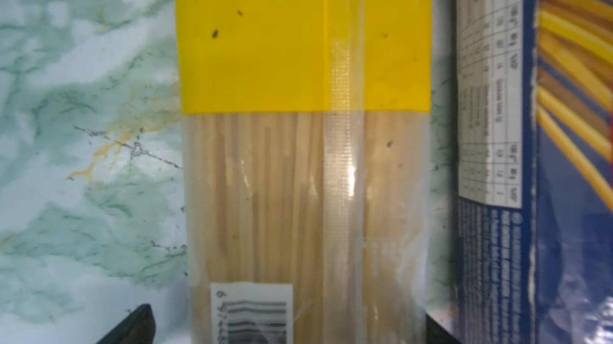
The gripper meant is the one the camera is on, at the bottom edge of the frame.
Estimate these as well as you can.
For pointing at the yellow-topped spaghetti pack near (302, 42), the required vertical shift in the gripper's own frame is up.
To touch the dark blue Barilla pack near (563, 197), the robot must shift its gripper 9cm right, 5cm up and 1cm forward.
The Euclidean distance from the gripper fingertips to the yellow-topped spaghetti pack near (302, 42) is 9cm.
